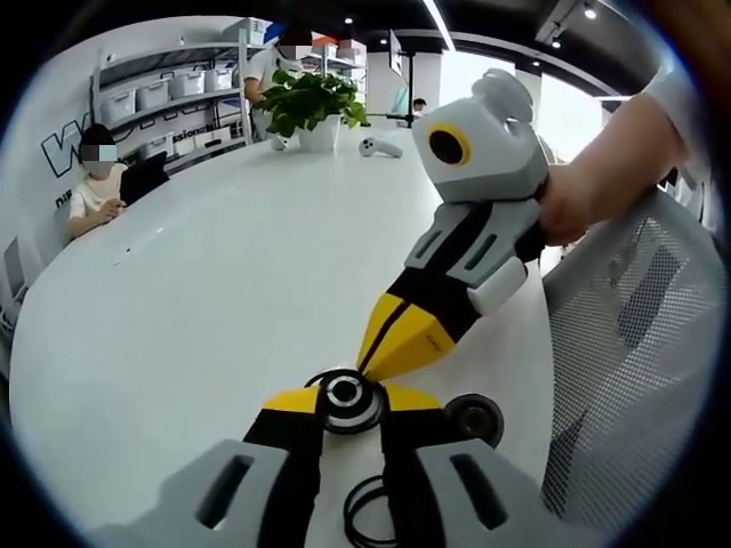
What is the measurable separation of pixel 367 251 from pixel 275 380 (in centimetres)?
16.5

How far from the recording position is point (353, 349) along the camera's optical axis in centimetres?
17.0

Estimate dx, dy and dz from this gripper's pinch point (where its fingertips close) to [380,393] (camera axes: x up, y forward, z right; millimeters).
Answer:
(-8, 11, 8)

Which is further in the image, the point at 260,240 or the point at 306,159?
the point at 306,159

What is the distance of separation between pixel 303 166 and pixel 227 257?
403 millimetres

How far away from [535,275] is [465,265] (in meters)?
0.20

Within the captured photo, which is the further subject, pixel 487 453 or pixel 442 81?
pixel 442 81

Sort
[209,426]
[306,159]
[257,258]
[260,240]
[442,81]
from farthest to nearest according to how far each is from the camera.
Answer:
[442,81], [306,159], [260,240], [257,258], [209,426]

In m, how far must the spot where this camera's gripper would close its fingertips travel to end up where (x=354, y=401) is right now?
0.01

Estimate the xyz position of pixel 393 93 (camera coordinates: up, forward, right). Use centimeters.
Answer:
(379.1, 389.4, 66.0)

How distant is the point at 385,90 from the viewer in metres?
3.91

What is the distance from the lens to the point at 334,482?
0.320 ft

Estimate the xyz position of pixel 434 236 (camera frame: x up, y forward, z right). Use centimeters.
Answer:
(2.7, 15.6, 4.9)

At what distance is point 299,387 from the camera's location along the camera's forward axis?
0.14 meters

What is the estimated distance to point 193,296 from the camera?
0.20m

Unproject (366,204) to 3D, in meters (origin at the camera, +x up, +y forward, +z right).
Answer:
(0.112, 0.363, 0.007)

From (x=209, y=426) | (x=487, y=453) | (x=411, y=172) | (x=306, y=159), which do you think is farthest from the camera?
(x=306, y=159)

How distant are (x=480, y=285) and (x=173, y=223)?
488mm

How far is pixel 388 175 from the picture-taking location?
49.1 centimetres

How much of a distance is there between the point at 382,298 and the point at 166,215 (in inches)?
20.00

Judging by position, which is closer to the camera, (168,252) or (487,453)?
(487,453)

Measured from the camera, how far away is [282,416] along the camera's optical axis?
0.07 meters

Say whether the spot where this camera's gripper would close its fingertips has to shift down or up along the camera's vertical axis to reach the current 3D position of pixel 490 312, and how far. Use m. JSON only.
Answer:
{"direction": "up", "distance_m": 0.041}

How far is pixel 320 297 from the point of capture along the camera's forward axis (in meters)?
0.21

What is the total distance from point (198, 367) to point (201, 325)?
43mm

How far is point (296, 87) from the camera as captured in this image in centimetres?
56.2

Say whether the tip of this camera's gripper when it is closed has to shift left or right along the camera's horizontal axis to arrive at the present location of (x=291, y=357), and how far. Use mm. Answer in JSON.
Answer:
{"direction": "left", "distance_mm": 53}
